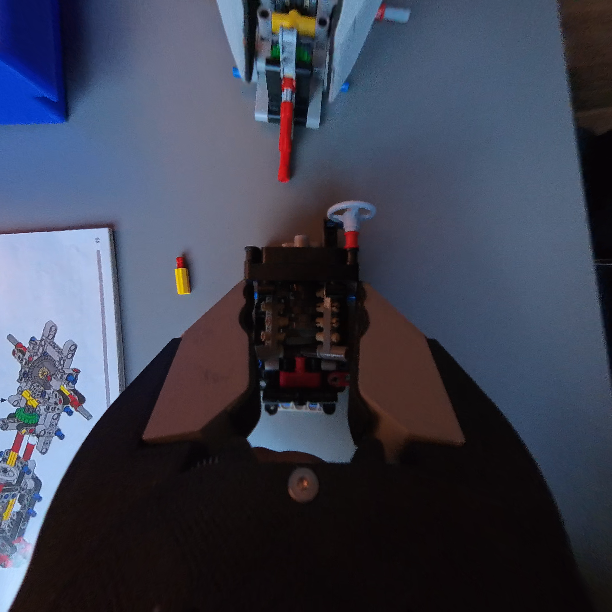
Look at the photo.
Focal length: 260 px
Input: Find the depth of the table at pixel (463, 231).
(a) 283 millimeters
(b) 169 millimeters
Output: b
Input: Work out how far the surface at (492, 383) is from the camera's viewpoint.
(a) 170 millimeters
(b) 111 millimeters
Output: a
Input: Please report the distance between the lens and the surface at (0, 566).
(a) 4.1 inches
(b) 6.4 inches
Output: b
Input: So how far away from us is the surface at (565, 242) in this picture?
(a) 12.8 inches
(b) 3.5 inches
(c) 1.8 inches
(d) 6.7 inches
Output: d
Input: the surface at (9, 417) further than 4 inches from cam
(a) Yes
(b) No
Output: a
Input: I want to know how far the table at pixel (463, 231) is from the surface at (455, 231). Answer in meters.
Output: 0.005 meters
